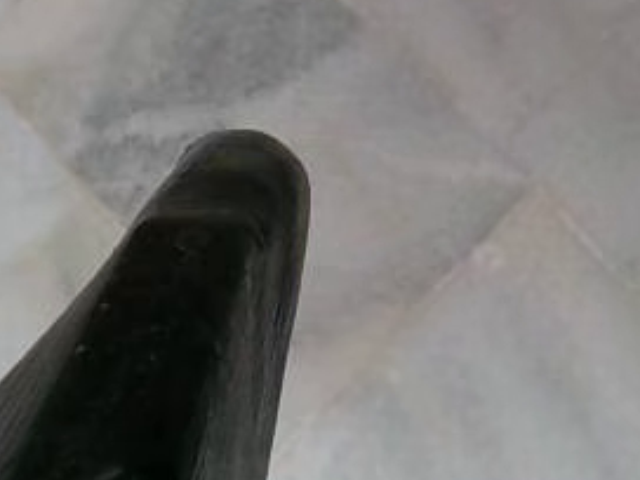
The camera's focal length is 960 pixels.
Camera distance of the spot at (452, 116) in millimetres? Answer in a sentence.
The depth of the spot at (452, 116) is 682 millimetres.
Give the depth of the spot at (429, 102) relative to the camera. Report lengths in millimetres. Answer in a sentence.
The spot at (429, 102) is at a depth of 687 millimetres.
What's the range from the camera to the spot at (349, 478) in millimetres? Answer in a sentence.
The z-distance from the camera to the spot at (349, 478) is 715 millimetres.
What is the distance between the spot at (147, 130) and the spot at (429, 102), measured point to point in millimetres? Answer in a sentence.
Measured in 3D, the distance from the spot at (147, 130) to the spot at (429, 102) is 224 millimetres.
